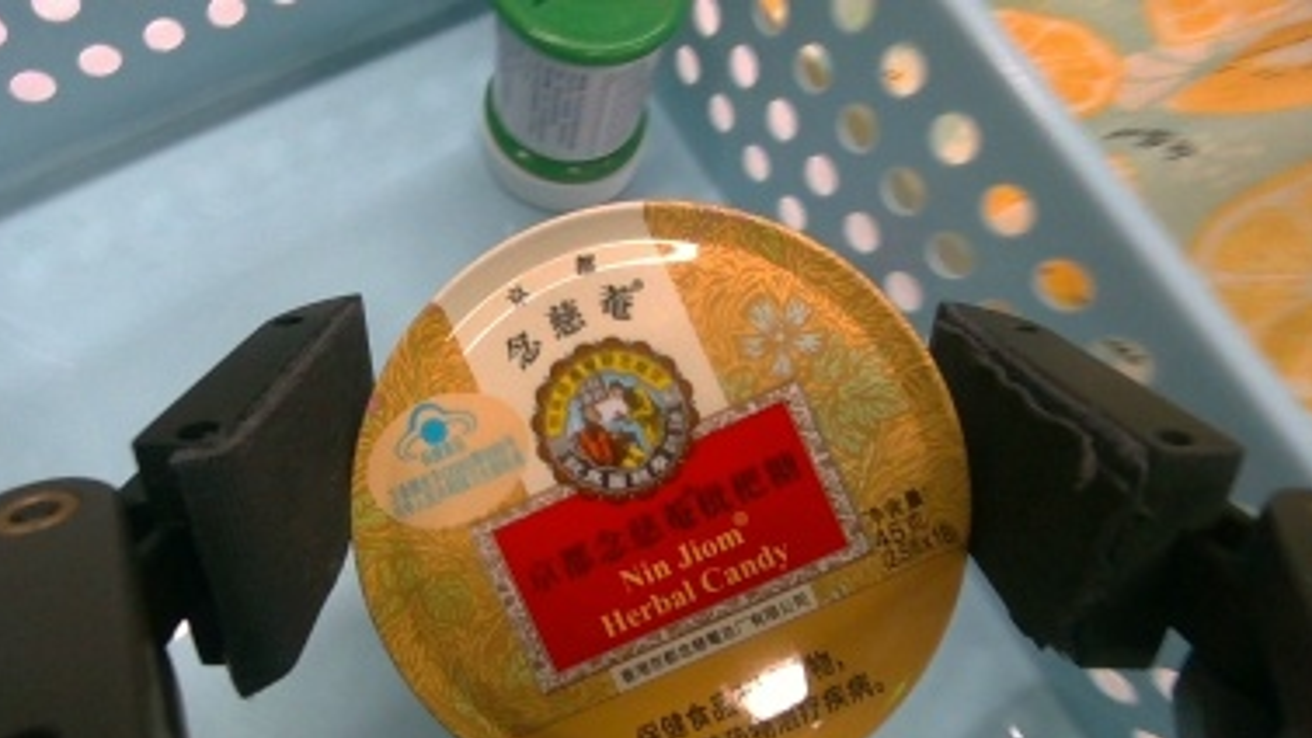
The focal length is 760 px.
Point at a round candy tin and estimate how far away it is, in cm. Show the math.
Location: (662, 478)
Edges: (355, 531), (965, 484)
Span in pixels = sqrt((965 - 355)^2 + (531 - 484)^2) = 612 px
True span ≈ 6.2 cm
Depth = focal length * true span / span in pixels = 760 * 6.2 / 612 = 7.7 cm
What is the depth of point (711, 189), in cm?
19.4
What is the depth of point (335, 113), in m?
0.191
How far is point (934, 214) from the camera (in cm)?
13.7
